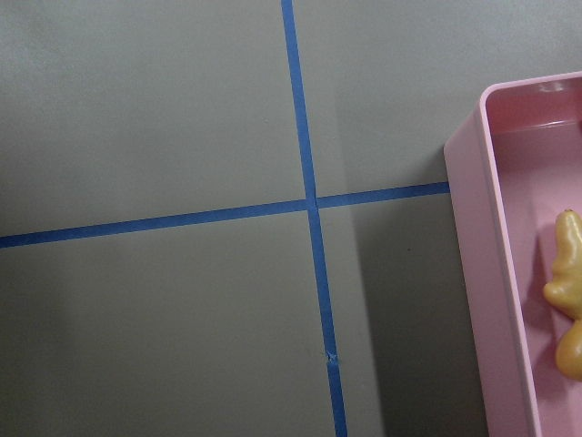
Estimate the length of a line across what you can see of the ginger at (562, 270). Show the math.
Real size ≈ 13.2 cm
Opposite edges: (562, 212), (562, 373)
Apparent size = 373 - 212 = 161 px
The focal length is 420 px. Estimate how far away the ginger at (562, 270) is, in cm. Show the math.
Depth = focal length × real size / apparent size = 420 × 13.2 / 161 = 34.4 cm
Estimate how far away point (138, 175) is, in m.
0.385
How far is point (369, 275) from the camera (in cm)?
37.2
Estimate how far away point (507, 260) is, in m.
0.269
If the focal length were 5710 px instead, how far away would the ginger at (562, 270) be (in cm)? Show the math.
Depth = focal length × real size / apparent size = 5710 × 13.2 / 161 = 468.1 cm
